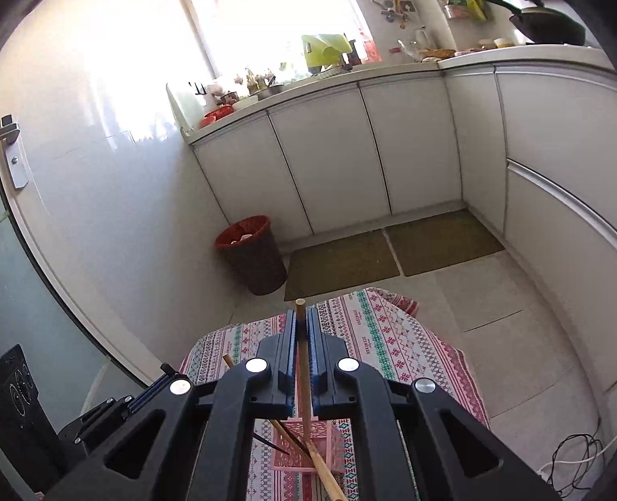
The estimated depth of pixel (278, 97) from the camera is 87.1 cm.
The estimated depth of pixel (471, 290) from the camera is 72.6 cm.
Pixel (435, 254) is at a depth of 94.5 cm.
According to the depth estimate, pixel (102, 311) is 36.0 cm from the camera.
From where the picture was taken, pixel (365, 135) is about 95.2 cm away.
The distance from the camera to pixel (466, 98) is 66.8 cm.
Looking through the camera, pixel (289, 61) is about 123.7 cm away.
